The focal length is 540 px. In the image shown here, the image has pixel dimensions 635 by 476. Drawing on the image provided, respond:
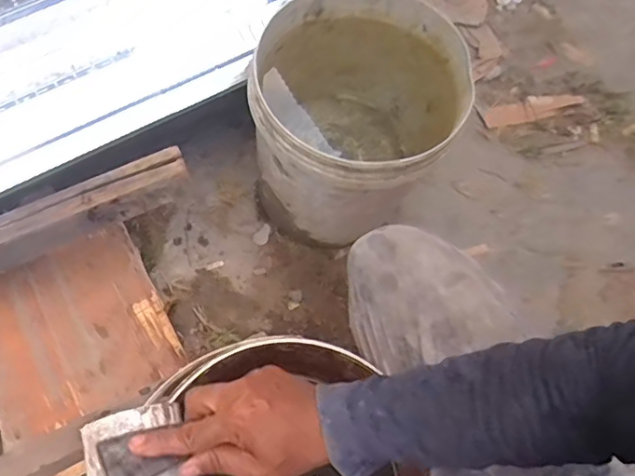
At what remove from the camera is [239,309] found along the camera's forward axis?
37.63 inches

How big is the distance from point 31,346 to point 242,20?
642 millimetres

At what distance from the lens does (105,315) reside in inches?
34.42

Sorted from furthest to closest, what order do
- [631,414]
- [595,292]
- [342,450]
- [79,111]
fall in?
[595,292]
[79,111]
[342,450]
[631,414]

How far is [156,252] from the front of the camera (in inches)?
38.23

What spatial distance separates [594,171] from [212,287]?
83.4 centimetres

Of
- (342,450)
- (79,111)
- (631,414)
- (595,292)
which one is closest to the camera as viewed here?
(631,414)

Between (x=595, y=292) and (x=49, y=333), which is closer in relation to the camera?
(x=49, y=333)

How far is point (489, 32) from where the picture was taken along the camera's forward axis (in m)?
1.28

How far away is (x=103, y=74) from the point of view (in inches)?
32.04

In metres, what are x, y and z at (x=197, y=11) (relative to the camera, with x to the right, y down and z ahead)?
(-0.210, -0.395, 0.910)

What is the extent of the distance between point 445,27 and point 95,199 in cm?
56.3

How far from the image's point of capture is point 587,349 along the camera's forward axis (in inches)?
17.13

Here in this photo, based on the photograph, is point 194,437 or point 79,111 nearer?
point 194,437

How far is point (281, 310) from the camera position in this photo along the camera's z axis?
3.158 feet

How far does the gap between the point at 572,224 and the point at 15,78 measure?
3.386 feet

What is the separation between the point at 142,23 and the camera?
0.88m

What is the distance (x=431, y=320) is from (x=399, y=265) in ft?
0.23

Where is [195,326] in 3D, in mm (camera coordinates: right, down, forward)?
(-213, 153, 927)

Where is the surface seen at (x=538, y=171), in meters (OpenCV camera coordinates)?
(0.441, -0.135, 1.135)

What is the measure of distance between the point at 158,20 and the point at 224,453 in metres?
0.73

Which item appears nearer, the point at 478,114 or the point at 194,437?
the point at 194,437

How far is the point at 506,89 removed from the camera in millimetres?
1238
